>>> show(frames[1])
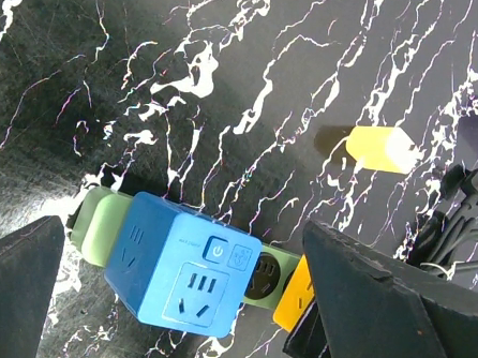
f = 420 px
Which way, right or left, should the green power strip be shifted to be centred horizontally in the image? Right
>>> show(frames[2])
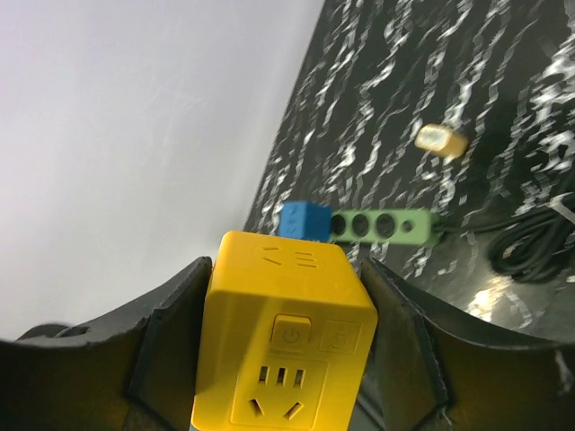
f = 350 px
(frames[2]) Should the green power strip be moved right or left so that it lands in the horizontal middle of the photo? Left
